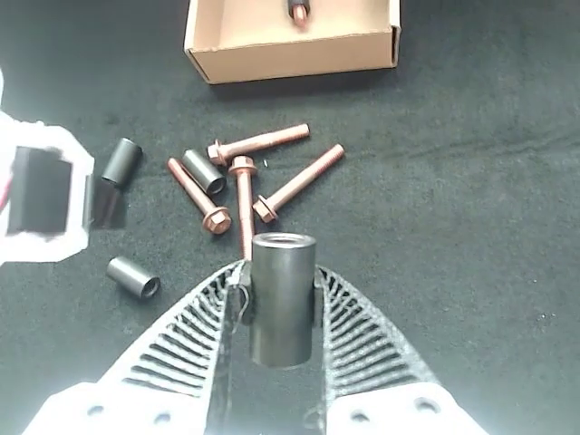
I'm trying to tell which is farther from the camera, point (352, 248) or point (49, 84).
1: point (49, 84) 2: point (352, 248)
1
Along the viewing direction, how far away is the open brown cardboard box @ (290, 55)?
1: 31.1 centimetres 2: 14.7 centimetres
1
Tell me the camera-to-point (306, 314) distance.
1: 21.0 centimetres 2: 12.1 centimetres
2
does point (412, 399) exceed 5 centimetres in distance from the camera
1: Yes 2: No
1
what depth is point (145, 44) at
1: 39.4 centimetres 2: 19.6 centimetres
1
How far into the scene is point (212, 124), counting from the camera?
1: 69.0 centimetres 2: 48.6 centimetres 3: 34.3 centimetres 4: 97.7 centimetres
3
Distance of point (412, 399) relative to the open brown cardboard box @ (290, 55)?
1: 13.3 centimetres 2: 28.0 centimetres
2
